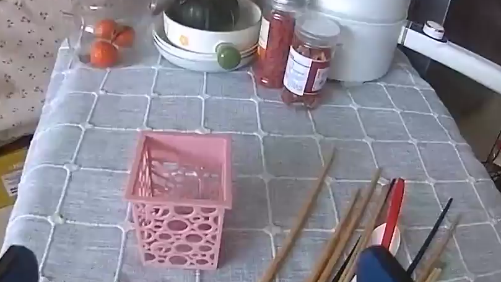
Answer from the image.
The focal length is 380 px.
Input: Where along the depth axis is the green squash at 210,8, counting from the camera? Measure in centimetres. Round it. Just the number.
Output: 52
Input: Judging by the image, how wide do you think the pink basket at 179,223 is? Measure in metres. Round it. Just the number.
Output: 0.08
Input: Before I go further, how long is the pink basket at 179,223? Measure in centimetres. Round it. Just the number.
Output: 12
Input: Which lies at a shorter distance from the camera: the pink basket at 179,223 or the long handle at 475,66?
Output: pink basket
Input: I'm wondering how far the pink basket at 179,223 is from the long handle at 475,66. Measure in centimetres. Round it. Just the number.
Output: 49
